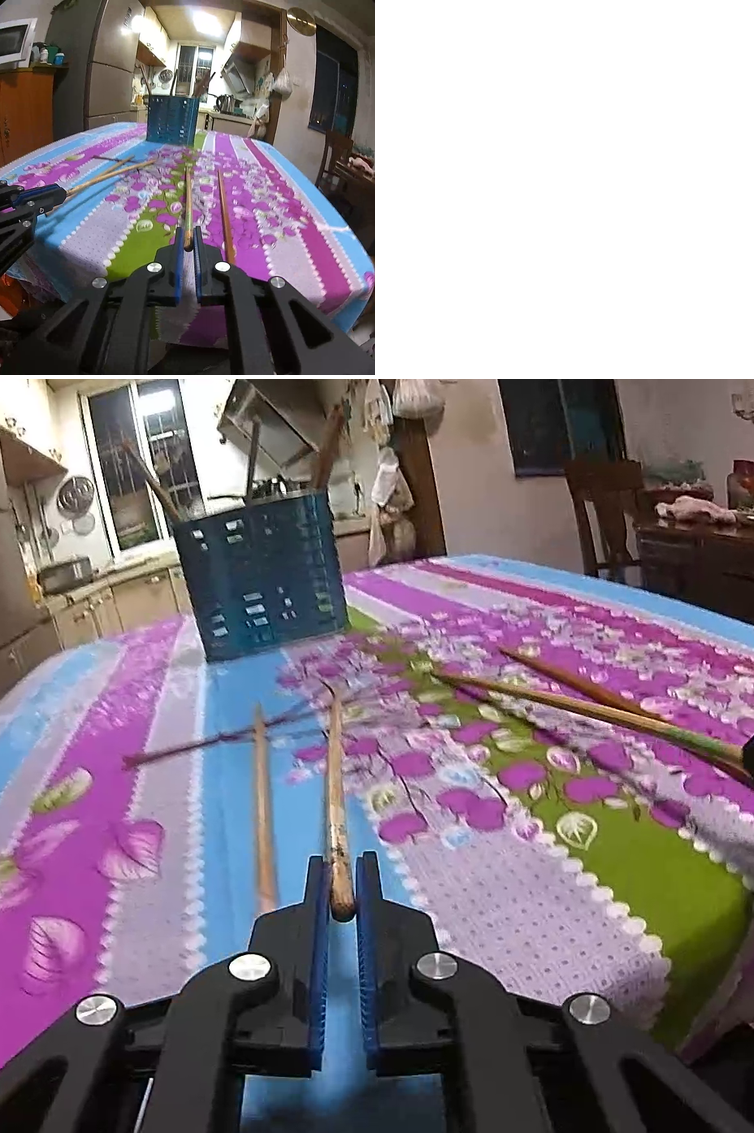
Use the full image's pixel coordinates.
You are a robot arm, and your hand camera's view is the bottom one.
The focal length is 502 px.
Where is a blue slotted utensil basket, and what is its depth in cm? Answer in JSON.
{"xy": [260, 574], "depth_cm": 44.2}
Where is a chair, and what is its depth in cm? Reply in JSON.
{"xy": [605, 510], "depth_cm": 172.9}
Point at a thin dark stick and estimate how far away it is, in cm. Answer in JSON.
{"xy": [181, 747], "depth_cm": 30.9}
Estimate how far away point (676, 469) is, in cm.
155.7
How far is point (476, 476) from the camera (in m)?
1.565
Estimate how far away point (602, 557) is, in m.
1.818
